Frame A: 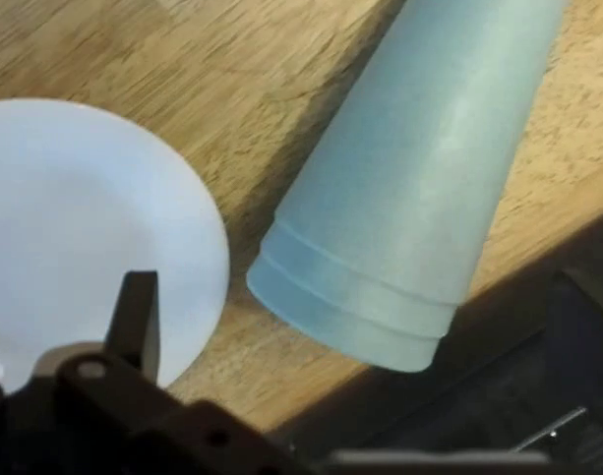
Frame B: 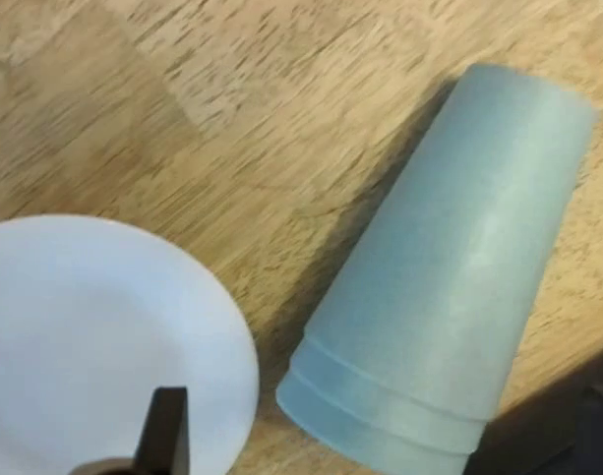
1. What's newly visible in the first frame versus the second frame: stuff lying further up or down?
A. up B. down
B
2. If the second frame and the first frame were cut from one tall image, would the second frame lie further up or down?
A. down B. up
B
